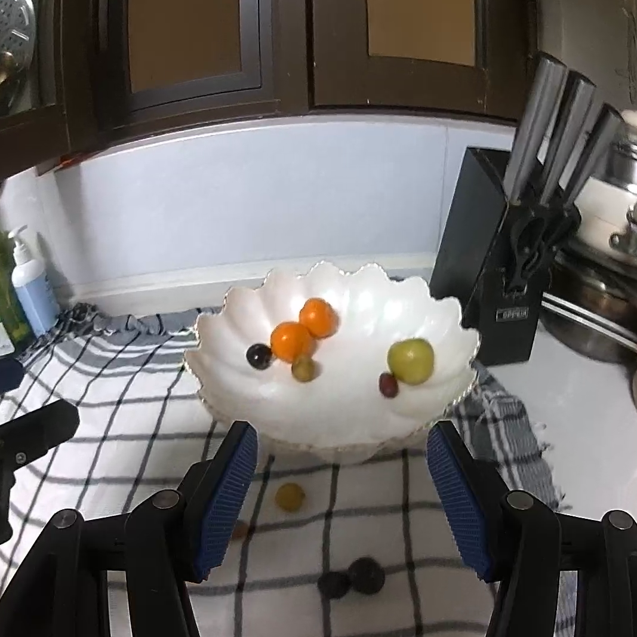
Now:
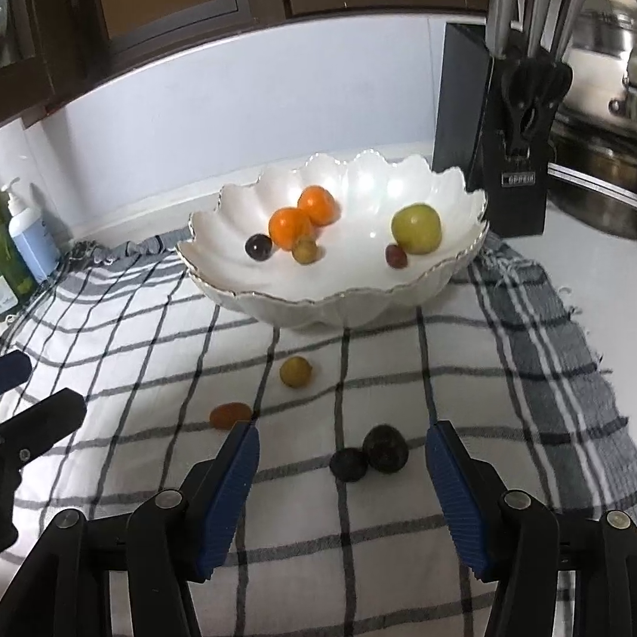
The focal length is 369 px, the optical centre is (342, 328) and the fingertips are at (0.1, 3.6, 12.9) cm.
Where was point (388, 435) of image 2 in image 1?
[369, 567]
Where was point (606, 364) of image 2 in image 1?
[567, 501]
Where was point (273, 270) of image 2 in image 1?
[271, 381]
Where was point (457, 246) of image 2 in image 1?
[446, 383]
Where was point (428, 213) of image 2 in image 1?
[424, 348]
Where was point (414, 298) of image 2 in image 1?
[402, 444]
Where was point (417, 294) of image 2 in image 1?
[406, 443]
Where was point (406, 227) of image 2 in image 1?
[402, 361]
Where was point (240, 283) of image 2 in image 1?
[239, 394]
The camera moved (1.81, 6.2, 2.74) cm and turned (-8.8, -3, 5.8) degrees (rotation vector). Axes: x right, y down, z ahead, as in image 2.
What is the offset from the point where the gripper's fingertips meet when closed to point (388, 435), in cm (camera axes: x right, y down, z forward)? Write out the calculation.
In image 1: (369, 567)
Lens distortion: too large to triangulate
Estimated depth ≈ 19.7 cm
Right of the camera ≈ 2.6 cm
Down from the camera ≈ 5.9 cm
From the fingertips = (right, down, depth) − fingertips = (2.6, 5.9, 19.7) − (0.1, 3.6, 12.9) = (2.5, 2.3, 6.8) cm
If I closed now, would that point be between the fingertips? no
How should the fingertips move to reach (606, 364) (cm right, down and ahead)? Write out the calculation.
In image 1: (567, 501)
Lens distortion: too large to triangulate
Estimated depth ≈ 23.1 cm
Right of the camera ≈ 20.4 cm
Down from the camera ≈ 2.8 cm
From the fingertips = (right, down, depth) − fingertips = (20.4, 2.8, 23.1) − (0.1, 3.6, 12.9) = (20.3, -0.8, 10.2) cm
If I closed now, would that point be between the fingertips? no
